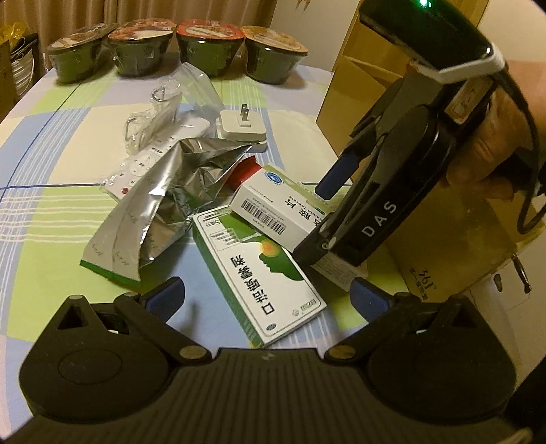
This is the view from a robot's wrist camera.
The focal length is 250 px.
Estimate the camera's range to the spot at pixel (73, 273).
Depth: 6.3 inches.
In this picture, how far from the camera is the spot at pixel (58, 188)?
Depth: 8.1 inches.
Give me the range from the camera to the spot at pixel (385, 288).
That's 8.9 inches.
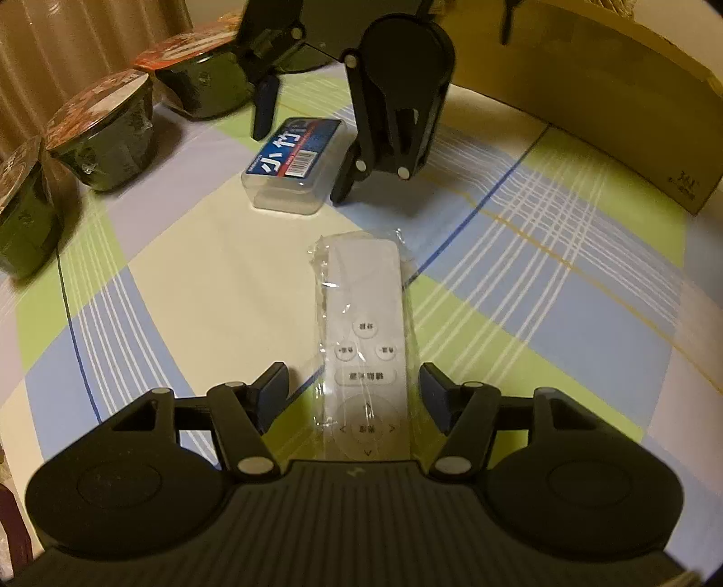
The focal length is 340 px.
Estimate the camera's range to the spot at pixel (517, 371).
Depth: 6.0 inches.
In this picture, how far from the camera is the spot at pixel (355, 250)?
Depth: 7.2 inches.
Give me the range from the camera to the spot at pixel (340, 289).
That's 6.6 inches.
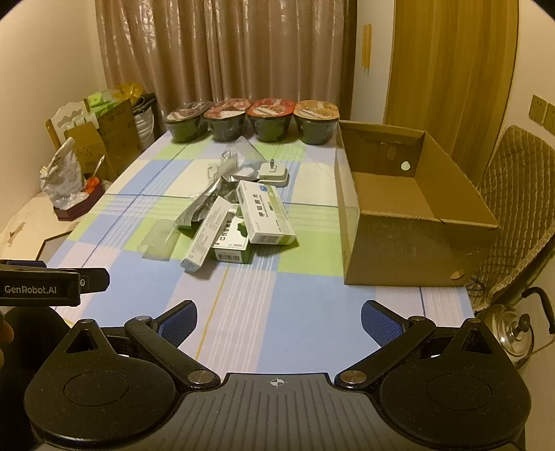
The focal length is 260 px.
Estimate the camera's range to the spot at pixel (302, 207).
Depth: 18.3 inches.
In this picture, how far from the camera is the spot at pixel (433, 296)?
Depth: 12.6 inches.
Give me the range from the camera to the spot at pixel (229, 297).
That's 13.4 inches.
